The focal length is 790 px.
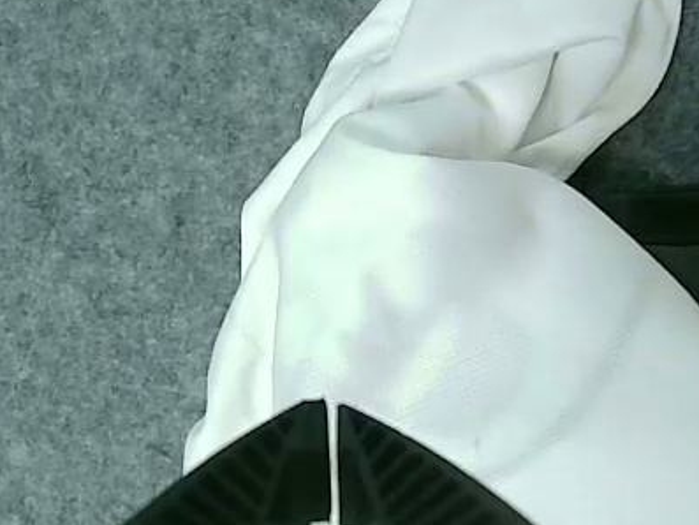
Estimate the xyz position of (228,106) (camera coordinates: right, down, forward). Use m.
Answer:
(-0.040, -0.051, 0.263)

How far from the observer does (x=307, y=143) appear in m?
0.226

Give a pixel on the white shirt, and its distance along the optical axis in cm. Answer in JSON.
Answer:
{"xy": [481, 303], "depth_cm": 19.8}

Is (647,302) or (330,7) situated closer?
(647,302)

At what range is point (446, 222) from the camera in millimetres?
198

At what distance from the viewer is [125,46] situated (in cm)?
27.1

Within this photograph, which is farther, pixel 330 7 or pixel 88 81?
pixel 88 81

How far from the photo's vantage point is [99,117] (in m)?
0.276

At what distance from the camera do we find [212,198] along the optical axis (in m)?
0.266

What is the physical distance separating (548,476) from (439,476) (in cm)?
7.9

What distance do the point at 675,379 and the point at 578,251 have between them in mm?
38

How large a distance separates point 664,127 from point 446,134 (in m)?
0.066

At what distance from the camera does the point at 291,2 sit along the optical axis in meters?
0.255

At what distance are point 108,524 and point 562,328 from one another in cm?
18.2

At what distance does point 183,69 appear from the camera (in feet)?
0.874

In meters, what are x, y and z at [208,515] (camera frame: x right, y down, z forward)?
(-0.018, 0.033, 0.103)

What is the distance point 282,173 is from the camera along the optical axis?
22.9 centimetres

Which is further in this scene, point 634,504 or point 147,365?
point 147,365
